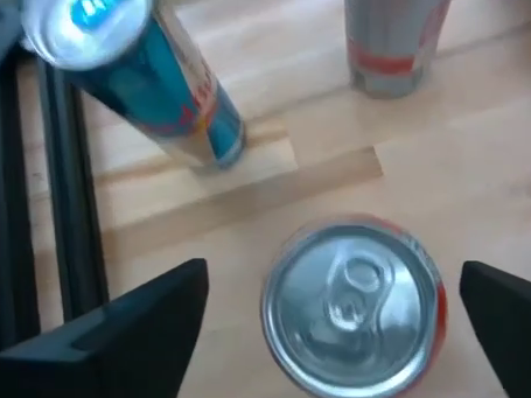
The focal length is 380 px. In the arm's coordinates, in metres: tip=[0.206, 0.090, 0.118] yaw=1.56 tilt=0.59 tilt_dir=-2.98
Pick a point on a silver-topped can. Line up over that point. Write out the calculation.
Silver-topped can: at (356, 306)
Spot straight below the gripper: (337, 278)
Error right in the picture ≈ 0.006 m
Error up in the picture ≈ -0.009 m
Picture right, in the arm's axes = (cos(yaw), sin(yaw)) = (cos(1.56), sin(1.56)) = (0.011, 1.000)
Picture up, in the arm's axes = (-sin(yaw), cos(yaw)) = (-1.000, 0.011)
Move = error right × picture right + error up × picture up = 0.006 × (0.011, 1.000) + (-0.009) × (-1.000, 0.011) = (0.009, 0.006) m
New position = tip + move = (0.206, 0.090) + (0.009, 0.006) = (0.215, 0.096) m
Distance to move = √(0.009² + 0.006²) = 0.011 m
Lined up before the move (within 0.02 m)? 0.011 < 0.02, so yes
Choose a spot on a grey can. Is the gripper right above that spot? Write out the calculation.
Grey can: at (395, 23)
Spot straight below the gripper: (337, 278)
Error right in the picture ≈ 0.031 m
Error up in the picture ≈ 0.125 m
Picture right, in the arm's axes = (cos(yaw), sin(yaw)) = (cos(1.56), sin(1.56)) = (0.011, 1.000)
Picture up, in the arm's axes = (-sin(yaw), cos(yaw)) = (-1.000, 0.011)
Move = error right × picture right + error up × picture up = 0.031 × (0.011, 1.000) + 0.125 × (-1.000, 0.011) = (-0.125, 0.032) m
New position = tip + move = (0.206, 0.090) + (-0.125, 0.032) = (0.081, 0.122) m
Distance to move = √((-0.125)² + 0.032²) = 0.129 m
Lined up (within 0.02 m)? 0.129 ≥ 0.02, so no
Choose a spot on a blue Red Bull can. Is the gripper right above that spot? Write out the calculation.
Blue Red Bull can: at (114, 39)
Spot straight below the gripper: (337, 278)
Error right in the picture ≈ -0.079 m
Error up in the picture ≈ 0.088 m
Picture right, in the arm's axes = (cos(yaw), sin(yaw)) = (cos(1.56), sin(1.56)) = (0.011, 1.000)
Picture up, in the arm's axes = (-sin(yaw), cos(yaw)) = (-1.000, 0.011)
Move = error right × picture right + error up × picture up = -0.079 × (0.011, 1.000) + 0.088 × (-1.000, 0.011) = (-0.089, -0.078) m
New position = tip + move = (0.206, 0.090) + (-0.089, -0.078) = (0.117, 0.012) m
Distance to move = √((-0.089)² + (-0.078)²) = 0.118 m
Lined up (within 0.02 m)? 0.118 ≥ 0.02, so no
